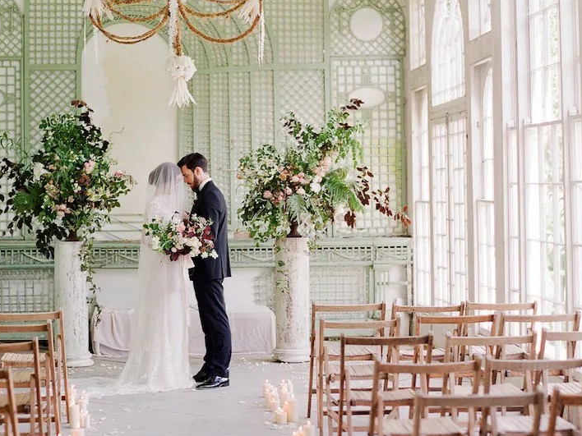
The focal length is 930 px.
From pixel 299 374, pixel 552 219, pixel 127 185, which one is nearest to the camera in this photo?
pixel 552 219

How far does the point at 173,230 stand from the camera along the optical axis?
23.8ft

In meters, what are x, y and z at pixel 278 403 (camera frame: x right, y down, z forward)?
(-0.09, 1.32, 6.66)

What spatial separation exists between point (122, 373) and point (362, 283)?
3.55 m

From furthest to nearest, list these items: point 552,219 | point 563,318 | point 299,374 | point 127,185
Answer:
point 127,185, point 299,374, point 552,219, point 563,318

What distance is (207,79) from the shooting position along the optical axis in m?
10.5

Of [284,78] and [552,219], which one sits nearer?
[552,219]

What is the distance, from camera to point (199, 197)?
7611 millimetres

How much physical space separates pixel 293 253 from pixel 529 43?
9.44 feet

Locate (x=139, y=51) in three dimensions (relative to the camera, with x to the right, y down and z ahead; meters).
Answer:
(-1.74, -1.91, 10.48)

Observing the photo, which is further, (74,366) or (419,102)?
(419,102)

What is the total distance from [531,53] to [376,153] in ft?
11.6

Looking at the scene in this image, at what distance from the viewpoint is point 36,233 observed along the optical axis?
9.47 meters

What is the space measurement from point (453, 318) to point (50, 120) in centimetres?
463

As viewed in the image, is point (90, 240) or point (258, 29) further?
point (258, 29)

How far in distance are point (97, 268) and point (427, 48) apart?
166 inches

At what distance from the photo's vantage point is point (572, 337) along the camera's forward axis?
4812mm

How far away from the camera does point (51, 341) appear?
5553mm

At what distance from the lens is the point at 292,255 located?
874 centimetres

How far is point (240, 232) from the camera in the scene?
34.3 ft

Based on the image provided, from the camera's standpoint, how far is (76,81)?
10271 millimetres

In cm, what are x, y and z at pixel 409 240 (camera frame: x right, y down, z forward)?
(131, 25, 1041)

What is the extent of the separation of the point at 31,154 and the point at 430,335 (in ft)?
21.3
